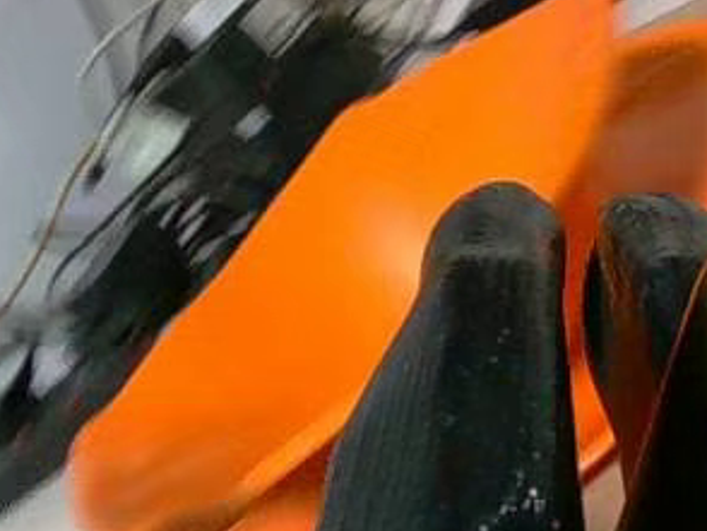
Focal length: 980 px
What distance separates the spot at (22, 481) from the camera?
62.3cm
So is the spot at (289, 224) further from the camera than 85cm, would you say? True or false?
False
So how far away from us is the spot at (244, 147) in this picture?
63.4cm
What's nearer the camera in this picture, the spot at (544, 236) or the spot at (210, 193)?
The spot at (544, 236)
does the camera sit more than 100cm from the spot at (25, 467)
True or false?
False
How far back from the lens is the spot at (94, 359)?
56.8cm
